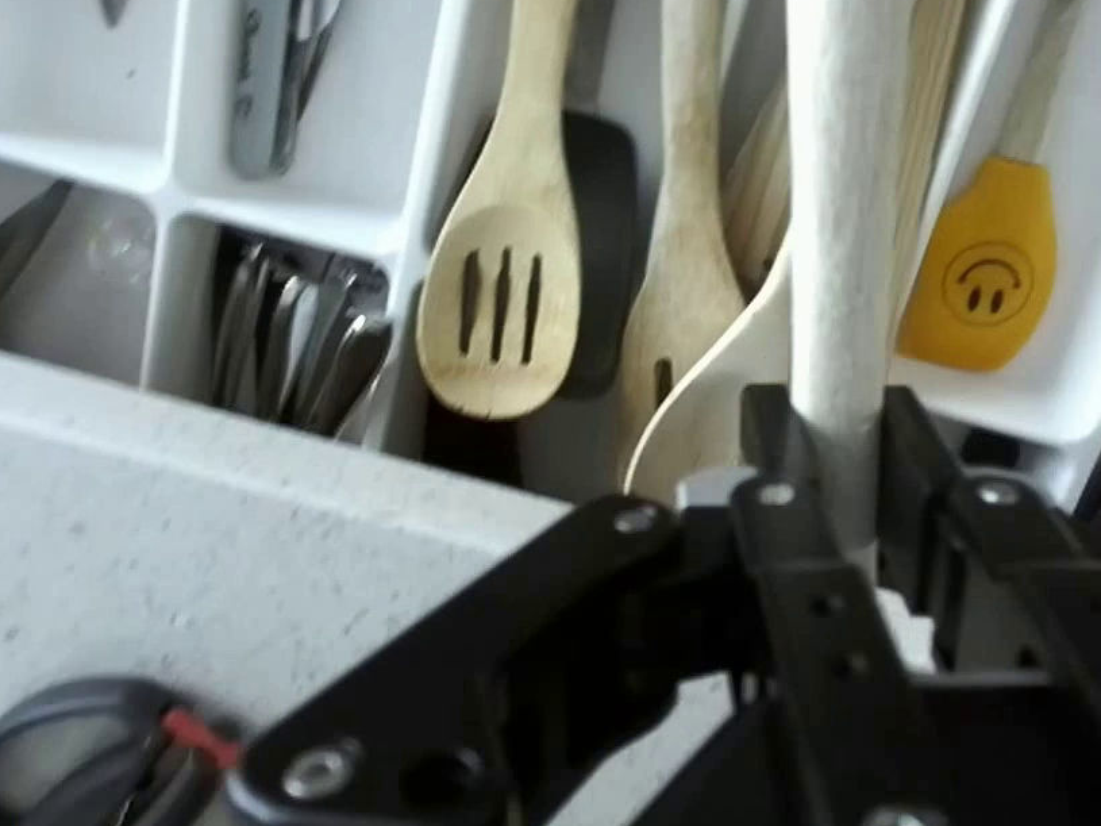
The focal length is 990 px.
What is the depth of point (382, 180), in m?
0.409
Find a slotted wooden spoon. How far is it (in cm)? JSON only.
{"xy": [501, 292], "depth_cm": 36.2}
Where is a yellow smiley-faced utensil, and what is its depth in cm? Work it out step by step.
Location: (985, 268)
Opposite edges: (955, 369), (1026, 163)
Apparent size = sqrt((1026 - 955)**2 + (369 - 163)**2) = 218 px
Real size ~ 8.8 cm
Distance from the camera = focal length * real size / apparent size = 990 * 8.8 / 218 = 40.0 cm
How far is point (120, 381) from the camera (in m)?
0.419
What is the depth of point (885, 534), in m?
0.162
